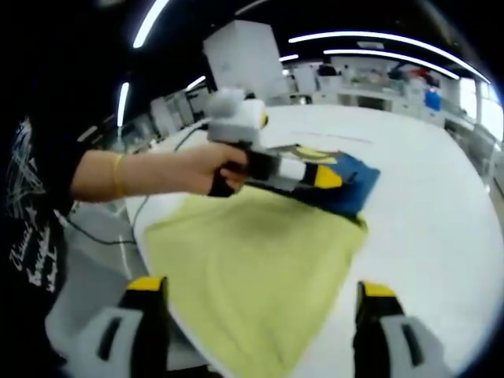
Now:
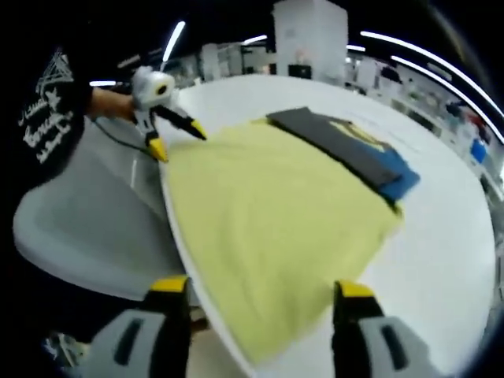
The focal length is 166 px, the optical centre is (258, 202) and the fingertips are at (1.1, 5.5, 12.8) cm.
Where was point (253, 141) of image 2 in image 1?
[212, 203]
